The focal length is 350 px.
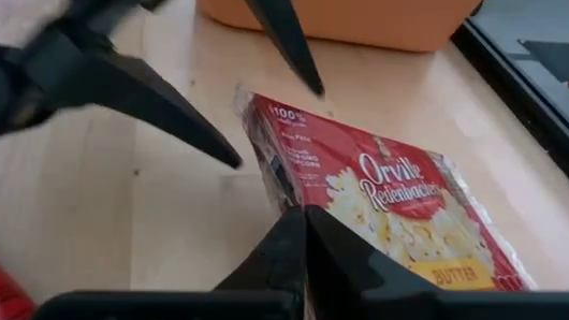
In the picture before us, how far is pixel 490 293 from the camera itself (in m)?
0.037

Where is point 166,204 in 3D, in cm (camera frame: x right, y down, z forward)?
(-6.2, 2.3, 17.9)

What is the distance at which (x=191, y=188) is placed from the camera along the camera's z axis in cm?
18.8

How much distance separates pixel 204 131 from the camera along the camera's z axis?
14.5 cm

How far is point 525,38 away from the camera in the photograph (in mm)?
2378

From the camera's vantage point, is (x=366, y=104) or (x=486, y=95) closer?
(x=366, y=104)

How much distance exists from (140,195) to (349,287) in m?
0.145

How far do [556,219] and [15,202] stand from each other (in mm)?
316

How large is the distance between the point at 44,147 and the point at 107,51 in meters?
0.087

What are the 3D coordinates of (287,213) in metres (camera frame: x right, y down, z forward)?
(0.001, 0.015, 0.098)

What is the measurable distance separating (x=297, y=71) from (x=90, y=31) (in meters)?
0.082

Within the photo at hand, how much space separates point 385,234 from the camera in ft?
0.458

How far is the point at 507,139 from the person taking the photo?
10.84 inches

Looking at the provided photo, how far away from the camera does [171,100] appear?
0.458 ft

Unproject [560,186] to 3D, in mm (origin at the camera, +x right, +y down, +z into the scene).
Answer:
(196, 19, 255)

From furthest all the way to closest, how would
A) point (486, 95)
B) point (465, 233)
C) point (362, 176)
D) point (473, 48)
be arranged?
point (473, 48) > point (486, 95) > point (465, 233) > point (362, 176)

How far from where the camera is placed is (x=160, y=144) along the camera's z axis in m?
0.202

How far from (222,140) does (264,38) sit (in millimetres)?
169

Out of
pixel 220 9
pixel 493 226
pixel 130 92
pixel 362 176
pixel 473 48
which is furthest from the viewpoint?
pixel 473 48

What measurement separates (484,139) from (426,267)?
0.170 m

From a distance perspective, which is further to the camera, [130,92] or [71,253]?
[71,253]

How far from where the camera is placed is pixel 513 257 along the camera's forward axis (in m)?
0.205
